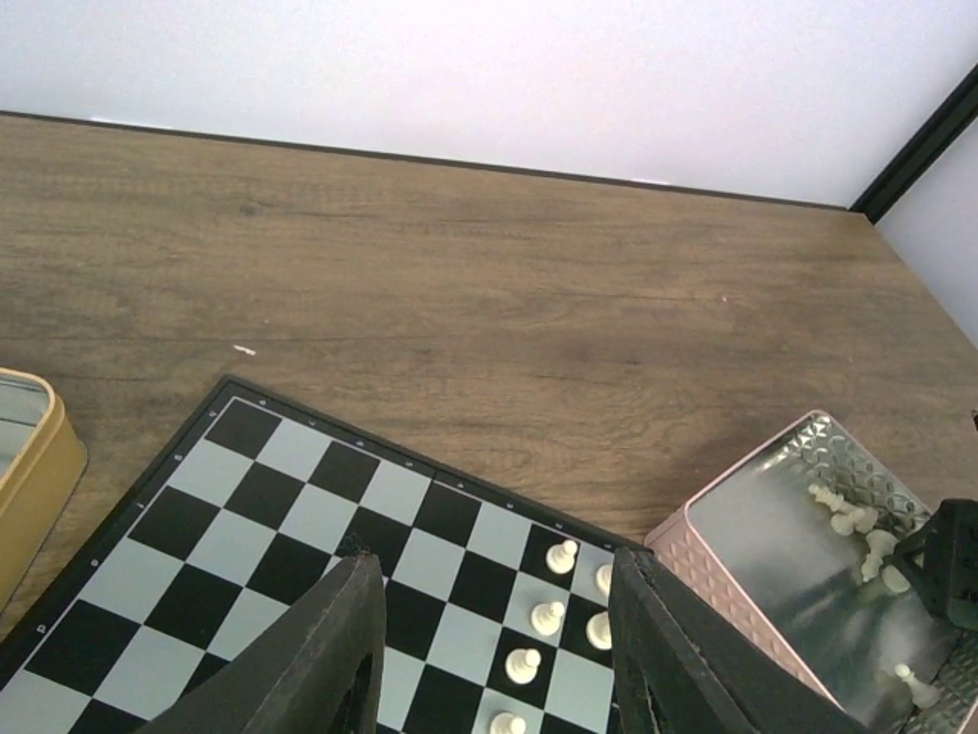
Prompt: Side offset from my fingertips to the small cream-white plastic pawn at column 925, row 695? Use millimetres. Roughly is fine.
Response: right by 251 mm

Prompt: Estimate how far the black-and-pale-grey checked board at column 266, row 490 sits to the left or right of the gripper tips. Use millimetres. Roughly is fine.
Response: left by 125 mm

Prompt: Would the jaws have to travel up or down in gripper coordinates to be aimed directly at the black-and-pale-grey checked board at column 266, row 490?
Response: down

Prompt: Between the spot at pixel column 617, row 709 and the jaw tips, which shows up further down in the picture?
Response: the spot at pixel column 617, row 709

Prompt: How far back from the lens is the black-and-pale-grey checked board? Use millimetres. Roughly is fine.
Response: 324 mm

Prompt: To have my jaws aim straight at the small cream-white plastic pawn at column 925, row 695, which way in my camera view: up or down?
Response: down

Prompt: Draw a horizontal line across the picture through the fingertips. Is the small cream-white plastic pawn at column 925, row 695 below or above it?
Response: below

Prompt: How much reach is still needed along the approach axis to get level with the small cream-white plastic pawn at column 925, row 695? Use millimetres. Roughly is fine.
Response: 164 mm

